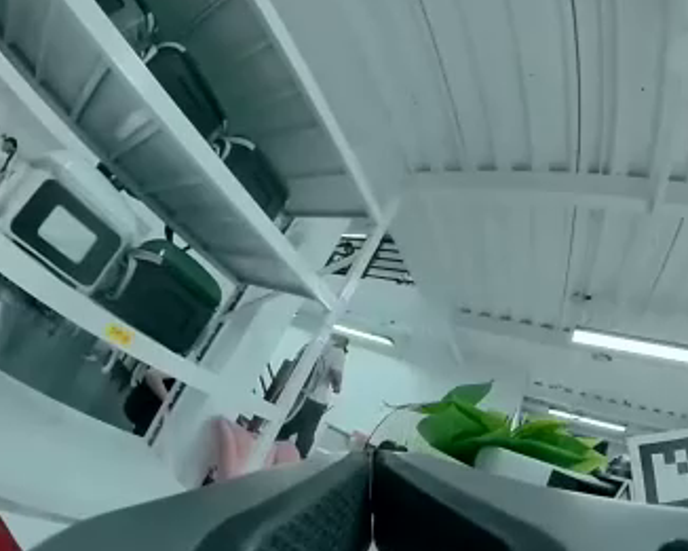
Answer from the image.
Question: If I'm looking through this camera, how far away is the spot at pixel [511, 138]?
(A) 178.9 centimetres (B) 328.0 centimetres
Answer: A

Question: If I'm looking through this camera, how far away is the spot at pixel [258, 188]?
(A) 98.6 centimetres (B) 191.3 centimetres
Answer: A

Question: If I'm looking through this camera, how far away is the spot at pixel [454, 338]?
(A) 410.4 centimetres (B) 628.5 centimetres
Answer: A

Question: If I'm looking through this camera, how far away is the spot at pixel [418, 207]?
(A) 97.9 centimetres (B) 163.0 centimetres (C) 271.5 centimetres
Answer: C

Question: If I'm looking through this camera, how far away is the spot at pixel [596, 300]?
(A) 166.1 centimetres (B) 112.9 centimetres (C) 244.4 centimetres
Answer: C

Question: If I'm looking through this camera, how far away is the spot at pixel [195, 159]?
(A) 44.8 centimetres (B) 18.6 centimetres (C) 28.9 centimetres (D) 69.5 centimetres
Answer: D

